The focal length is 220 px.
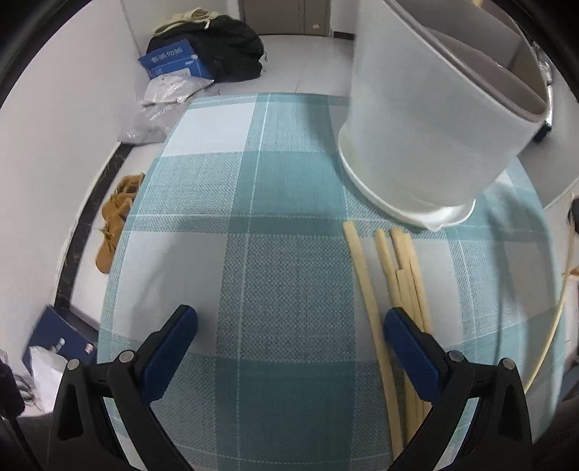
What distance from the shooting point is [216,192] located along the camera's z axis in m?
0.145

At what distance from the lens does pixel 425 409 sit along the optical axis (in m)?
0.086

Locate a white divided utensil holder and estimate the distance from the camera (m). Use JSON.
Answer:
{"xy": [427, 120], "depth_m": 0.067}

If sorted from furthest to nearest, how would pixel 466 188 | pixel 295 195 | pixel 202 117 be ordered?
pixel 202 117, pixel 295 195, pixel 466 188

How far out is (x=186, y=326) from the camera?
9.7cm

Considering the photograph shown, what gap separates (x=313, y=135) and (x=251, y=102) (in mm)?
83

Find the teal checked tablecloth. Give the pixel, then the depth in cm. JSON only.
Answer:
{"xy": [282, 217], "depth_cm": 13.8}

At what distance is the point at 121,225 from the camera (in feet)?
1.696

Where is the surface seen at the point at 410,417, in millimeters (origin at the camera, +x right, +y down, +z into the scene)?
(69, 97, 85)

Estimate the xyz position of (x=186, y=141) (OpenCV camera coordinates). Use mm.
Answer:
(-92, -95, 168)

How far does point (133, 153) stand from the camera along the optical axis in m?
0.757

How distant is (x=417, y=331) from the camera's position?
81mm

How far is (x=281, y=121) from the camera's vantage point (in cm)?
17.7

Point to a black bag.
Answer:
(224, 47)

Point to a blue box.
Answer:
(173, 60)

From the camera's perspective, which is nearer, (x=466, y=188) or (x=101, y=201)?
(x=466, y=188)

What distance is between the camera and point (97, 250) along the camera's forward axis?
58.5 centimetres

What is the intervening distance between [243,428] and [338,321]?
3.15 inches

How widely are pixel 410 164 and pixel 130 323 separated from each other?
0.601 feet

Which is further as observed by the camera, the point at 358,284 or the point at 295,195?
the point at 295,195

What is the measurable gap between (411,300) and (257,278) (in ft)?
0.298
